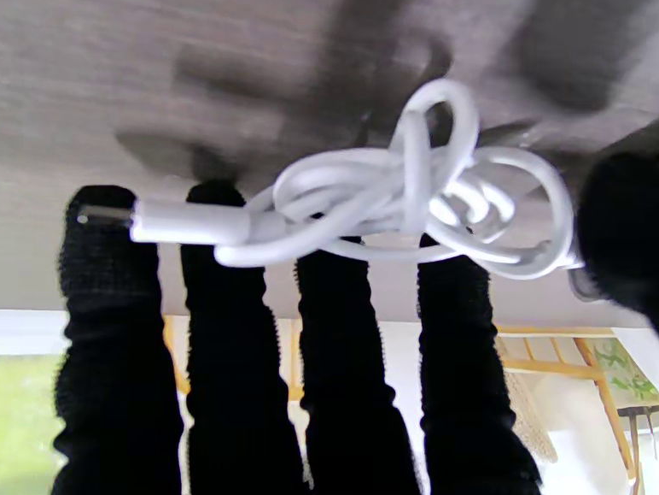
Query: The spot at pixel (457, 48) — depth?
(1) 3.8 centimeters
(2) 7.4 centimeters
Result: 2
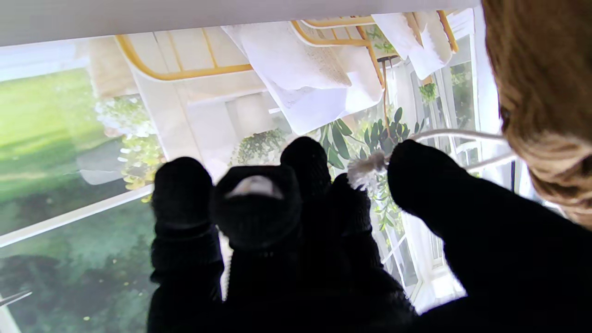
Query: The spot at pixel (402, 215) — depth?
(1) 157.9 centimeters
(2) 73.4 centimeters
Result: 2
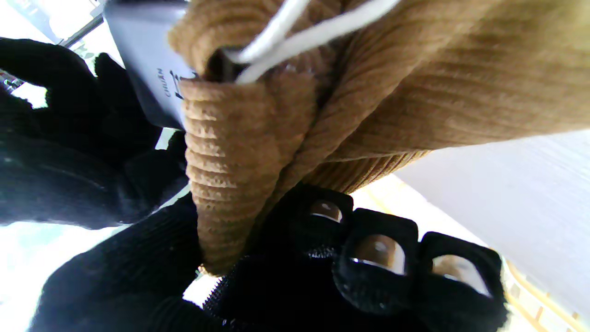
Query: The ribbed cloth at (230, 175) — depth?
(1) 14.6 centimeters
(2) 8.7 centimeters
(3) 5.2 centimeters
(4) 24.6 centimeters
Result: 2
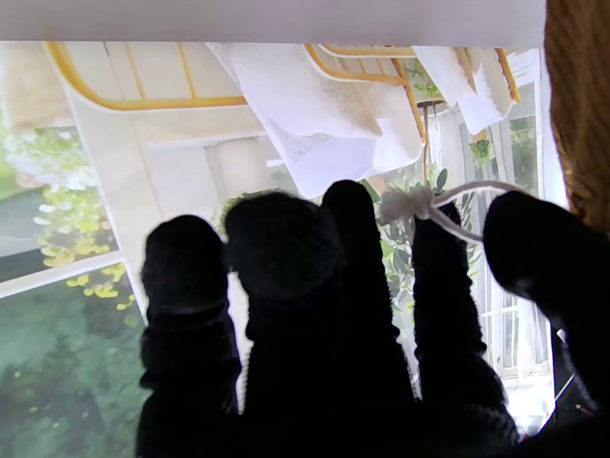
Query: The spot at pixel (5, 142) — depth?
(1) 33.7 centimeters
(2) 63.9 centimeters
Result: 1
